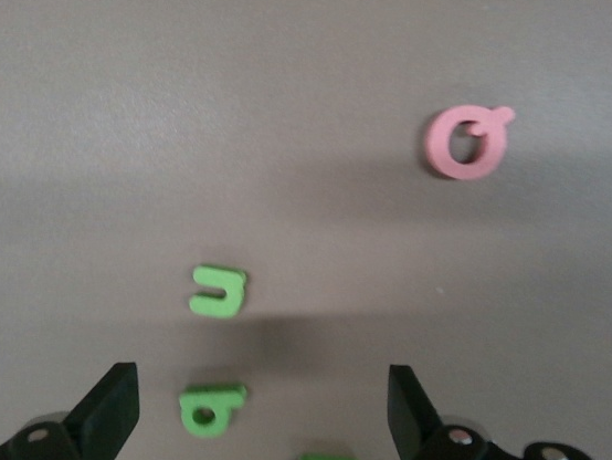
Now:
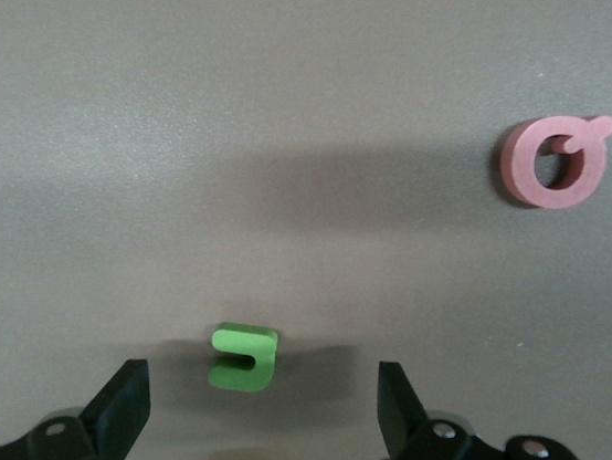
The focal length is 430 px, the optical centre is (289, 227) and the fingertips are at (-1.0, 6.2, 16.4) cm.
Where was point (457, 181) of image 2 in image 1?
[391, 158]
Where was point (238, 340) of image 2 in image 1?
[213, 275]
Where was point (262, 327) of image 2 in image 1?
[233, 267]
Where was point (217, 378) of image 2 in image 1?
[195, 305]
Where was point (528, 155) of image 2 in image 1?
[444, 137]
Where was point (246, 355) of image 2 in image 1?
[220, 288]
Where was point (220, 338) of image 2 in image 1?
[199, 274]
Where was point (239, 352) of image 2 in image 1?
[214, 285]
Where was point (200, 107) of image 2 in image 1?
[189, 92]
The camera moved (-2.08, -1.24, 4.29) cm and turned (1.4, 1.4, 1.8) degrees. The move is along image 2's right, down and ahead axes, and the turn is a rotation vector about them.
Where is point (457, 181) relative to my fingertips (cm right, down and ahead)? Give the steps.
Same point in image 1: (391, 158)
Lens distortion: small
Corrected for the turn = (391, 158) rotated by (-1.4, -1.4, -1.8) degrees = (378, 166)
Parallax in x = 378 − 457 = -79 px
Pixels from centre = 378 − 289 = 89 px
Depth = (focal length × move right − pixels from centre × move ahead) / parallax = (430 × (-2.08) − 89 × 4.29) / (-79) = (-894.4 − 381.81) / (-79) = -1276.21 / (-79) = 16.2 cm
Right of the camera = (x − centre x) × depth / focal length = (457 − 289) × 16.2 / 430 = 6.3 cm
Down from the camera = (y − centre y) × depth / focal length = (181 − 227) × 16.2 / 430 = -1.7 cm
From the fingertips = (right, down, depth) − fingertips = (6.3, -1.7, 16.2) − (-1.0, 6.2, 16.4) = (7.3, -7.9, -0.2) cm
Would closing now pinch that exact spot? no
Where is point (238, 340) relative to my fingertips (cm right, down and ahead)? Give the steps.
Same point in image 1: (213, 275)
Lens distortion: small
Corrected for the turn = (213, 275) rotated by (-1.4, -1.4, -1.8) degrees = (204, 288)
Parallax in y = 288 − 340 = -52 px
Pixels from centre = 288 − 227 = 61 px
Depth = (focal length × move down − pixels from centre × move ahead) / parallax = (430 × (-1.24) − 61 × 4.29) / (-52) = (-533.2 − 261.69) / (-52) = -794.89 / (-52) = 15.3 cm
Right of the camera = (x − centre x) × depth / focal length = (238 − 289) × 15.3 / 430 = -1.8 cm
Down from the camera = (y − centre y) × depth / focal length = (340 − 227) × 15.3 / 430 = 4.0 cm
From the fingertips = (right, down, depth) − fingertips = (-1.8, 4.0, 15.3) − (-1.0, 6.2, 16.4) = (-0.8, -2.2, -1.1) cm
Would closing now pinch that exact spot? no
